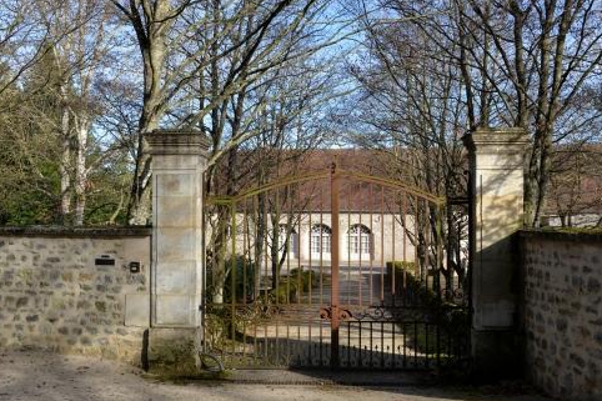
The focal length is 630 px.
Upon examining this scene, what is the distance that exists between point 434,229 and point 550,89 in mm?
4117

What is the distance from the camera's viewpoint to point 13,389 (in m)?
6.59

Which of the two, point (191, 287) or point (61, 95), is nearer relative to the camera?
point (191, 287)

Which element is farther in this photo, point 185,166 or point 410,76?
point 410,76

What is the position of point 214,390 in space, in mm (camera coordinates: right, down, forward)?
(-952, 2088, 6953)

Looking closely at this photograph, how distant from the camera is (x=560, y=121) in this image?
39.8 feet

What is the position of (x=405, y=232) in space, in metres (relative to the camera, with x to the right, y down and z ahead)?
(1.16, 0.36, 6.96)

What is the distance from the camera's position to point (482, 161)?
723 centimetres

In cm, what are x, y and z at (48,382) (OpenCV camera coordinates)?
(-271, 196, 685)

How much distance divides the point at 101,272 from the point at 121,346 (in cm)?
93

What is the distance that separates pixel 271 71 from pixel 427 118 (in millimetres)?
3701

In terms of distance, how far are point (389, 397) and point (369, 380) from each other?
2.45 feet

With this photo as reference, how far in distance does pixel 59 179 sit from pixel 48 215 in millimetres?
1798

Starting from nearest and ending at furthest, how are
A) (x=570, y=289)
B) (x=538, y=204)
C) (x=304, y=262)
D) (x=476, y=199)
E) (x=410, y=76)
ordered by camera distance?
(x=570, y=289) < (x=476, y=199) < (x=538, y=204) < (x=410, y=76) < (x=304, y=262)

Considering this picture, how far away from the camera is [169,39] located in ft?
42.3

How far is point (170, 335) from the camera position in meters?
7.58

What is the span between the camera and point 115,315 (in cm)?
779

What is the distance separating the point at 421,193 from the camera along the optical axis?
288 inches

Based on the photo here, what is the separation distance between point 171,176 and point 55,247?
6.11ft

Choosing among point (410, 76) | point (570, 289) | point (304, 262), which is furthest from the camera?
point (304, 262)

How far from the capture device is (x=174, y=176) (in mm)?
7591

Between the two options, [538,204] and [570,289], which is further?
[538,204]

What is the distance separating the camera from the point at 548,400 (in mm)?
6350
